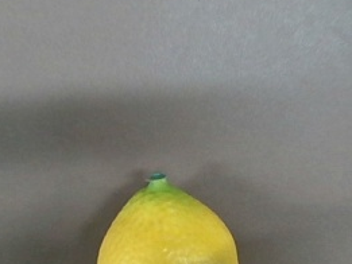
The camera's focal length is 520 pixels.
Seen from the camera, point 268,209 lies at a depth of 10 inches.
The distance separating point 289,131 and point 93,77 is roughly 4 inches.
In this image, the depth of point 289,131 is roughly 10 inches.
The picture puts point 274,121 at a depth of 10 inches.
